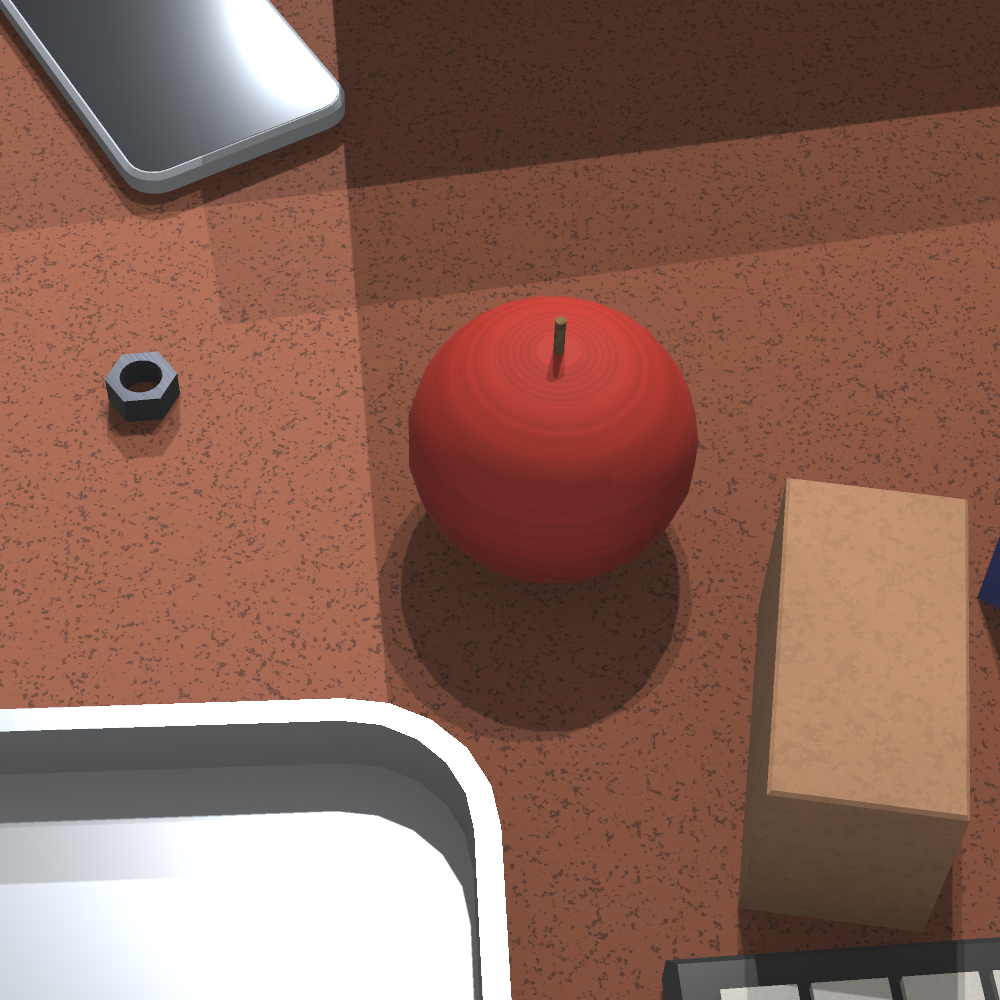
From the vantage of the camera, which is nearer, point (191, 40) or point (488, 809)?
point (488, 809)

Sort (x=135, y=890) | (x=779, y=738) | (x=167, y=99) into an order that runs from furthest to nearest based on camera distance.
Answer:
1. (x=167, y=99)
2. (x=135, y=890)
3. (x=779, y=738)

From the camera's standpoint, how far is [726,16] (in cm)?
63.6

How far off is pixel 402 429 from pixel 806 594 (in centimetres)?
13.5

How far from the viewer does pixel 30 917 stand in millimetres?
443

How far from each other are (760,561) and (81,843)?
0.580ft

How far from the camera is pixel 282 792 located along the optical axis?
463 millimetres

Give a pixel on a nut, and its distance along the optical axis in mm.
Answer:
(138, 373), 537 mm

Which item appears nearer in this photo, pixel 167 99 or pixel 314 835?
pixel 314 835

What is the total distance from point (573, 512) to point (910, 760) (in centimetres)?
9.4

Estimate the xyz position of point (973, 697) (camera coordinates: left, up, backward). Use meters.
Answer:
(-0.112, -0.047, -0.487)

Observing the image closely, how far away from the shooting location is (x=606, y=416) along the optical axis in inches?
18.08

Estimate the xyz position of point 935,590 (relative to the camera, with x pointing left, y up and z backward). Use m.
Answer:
(-0.093, -0.019, -0.442)

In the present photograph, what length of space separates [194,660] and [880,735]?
0.541ft

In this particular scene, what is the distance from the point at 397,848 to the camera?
45.5cm

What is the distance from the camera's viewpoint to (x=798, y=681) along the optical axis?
427 mm

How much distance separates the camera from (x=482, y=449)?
461mm

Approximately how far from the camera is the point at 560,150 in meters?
0.60
